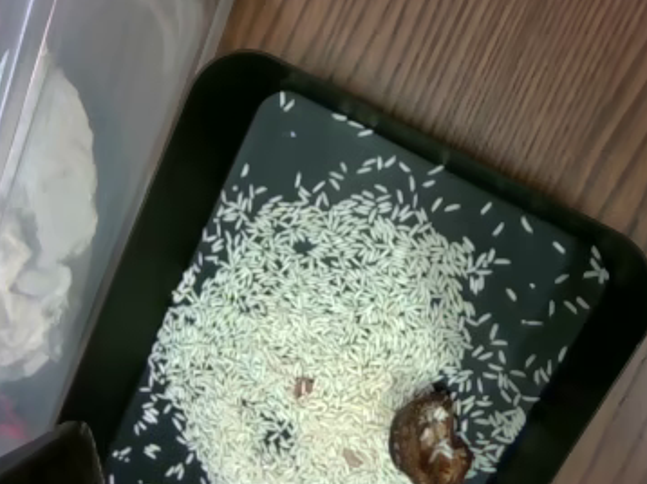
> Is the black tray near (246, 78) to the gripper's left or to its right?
left
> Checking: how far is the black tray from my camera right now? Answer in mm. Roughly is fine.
about 239 mm
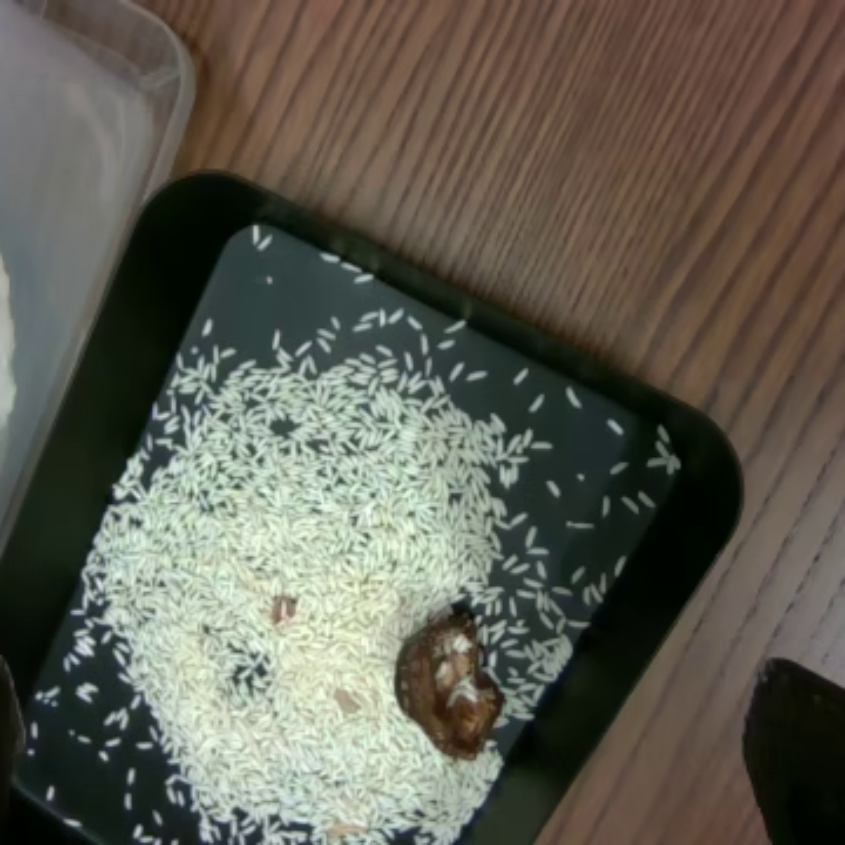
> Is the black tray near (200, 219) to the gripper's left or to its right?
left
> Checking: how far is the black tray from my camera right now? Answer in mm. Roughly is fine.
about 241 mm
